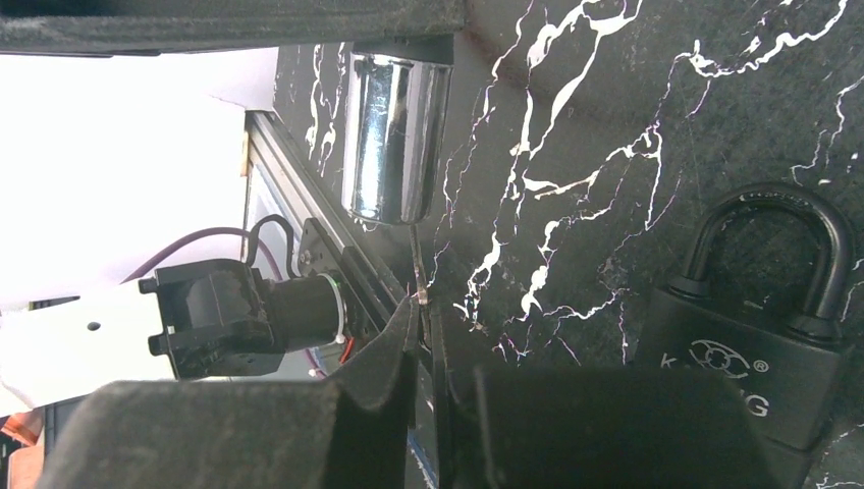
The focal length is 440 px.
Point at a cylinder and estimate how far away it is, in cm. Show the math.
Location: (400, 68)
Edges: (348, 126), (442, 131)
Apparent size = sqrt((442 - 348)^2 + (131 - 126)^2) = 94 px
Real size ≈ 2.2 cm
Depth = focal length * real size / apparent size = 440 * 2.2 / 94 = 10.3 cm
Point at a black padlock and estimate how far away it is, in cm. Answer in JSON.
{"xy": [781, 356], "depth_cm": 12.3}
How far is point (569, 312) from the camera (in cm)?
21.0
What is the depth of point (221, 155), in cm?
58.6
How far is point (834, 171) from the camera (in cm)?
12.8
